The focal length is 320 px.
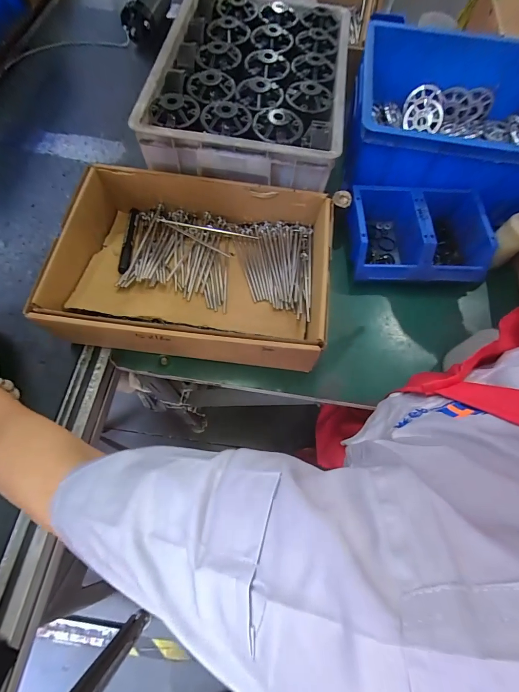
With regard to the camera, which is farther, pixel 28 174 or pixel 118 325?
pixel 28 174

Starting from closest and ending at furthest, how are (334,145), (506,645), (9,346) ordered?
(506,645), (334,145), (9,346)

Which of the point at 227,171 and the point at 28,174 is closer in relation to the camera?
the point at 227,171

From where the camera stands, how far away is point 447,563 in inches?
3.94

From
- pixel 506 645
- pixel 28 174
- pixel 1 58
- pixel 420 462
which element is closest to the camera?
pixel 506 645

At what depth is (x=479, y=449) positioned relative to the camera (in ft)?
0.500

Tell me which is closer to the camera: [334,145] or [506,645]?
[506,645]

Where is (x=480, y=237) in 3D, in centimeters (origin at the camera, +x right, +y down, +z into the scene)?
(36.2, -17.8, 52.2)

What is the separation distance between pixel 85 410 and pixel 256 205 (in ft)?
1.296

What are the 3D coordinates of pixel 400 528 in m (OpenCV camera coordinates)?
(0.050, 0.065, 0.113)

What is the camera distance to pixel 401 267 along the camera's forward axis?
1.657 ft

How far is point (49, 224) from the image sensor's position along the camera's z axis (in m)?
0.563

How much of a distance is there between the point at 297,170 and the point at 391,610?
1.655 feet

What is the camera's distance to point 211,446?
3.663 feet

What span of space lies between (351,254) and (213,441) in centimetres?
82.5

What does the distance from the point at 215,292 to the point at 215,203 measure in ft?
0.526

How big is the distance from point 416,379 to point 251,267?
299mm

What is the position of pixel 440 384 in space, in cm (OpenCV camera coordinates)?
(13.9, 3.0, 24.5)

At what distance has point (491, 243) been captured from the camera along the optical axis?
0.492 meters

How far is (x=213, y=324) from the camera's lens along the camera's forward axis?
1.458 feet

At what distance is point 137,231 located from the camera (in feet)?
1.716

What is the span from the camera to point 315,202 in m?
0.493

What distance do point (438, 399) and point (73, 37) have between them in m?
1.254
